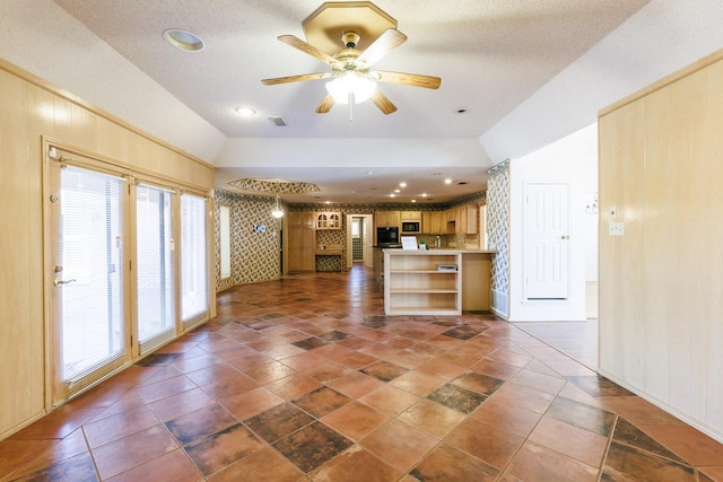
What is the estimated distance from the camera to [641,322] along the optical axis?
2.34 metres

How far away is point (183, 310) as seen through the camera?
3977 mm

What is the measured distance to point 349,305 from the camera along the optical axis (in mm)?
5527

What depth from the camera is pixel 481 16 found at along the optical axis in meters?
1.96

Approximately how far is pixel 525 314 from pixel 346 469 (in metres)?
3.80

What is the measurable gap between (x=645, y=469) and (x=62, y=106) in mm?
4502

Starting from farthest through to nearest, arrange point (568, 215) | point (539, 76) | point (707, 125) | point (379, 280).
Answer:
point (379, 280) > point (568, 215) > point (539, 76) > point (707, 125)

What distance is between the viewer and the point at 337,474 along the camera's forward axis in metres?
1.57

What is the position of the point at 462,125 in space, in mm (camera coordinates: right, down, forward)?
(1377, -1569, 4008)

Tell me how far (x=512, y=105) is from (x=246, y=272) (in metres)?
7.26

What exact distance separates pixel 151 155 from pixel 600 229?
466 centimetres

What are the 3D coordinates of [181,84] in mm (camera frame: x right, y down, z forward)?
(-1762, -1535, 2877)

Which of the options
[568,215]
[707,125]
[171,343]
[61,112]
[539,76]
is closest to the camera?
[707,125]

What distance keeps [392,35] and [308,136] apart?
9.64 feet

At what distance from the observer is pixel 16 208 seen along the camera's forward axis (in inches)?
76.9

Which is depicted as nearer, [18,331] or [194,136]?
[18,331]

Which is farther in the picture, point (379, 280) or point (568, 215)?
point (379, 280)

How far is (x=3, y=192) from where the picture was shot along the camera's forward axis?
188 centimetres

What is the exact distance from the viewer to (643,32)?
1.96 meters

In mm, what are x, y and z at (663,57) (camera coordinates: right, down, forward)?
(2074, -1264, 2020)

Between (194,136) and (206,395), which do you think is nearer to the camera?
(206,395)

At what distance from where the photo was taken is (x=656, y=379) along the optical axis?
2.22 metres

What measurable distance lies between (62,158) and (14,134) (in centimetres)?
35
